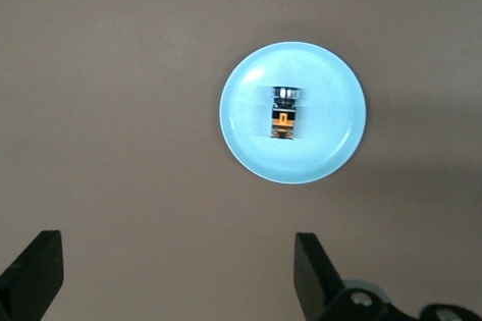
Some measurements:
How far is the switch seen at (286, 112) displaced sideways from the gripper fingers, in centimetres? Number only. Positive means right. 11.6
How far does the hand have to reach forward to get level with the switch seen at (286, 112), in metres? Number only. 0.338
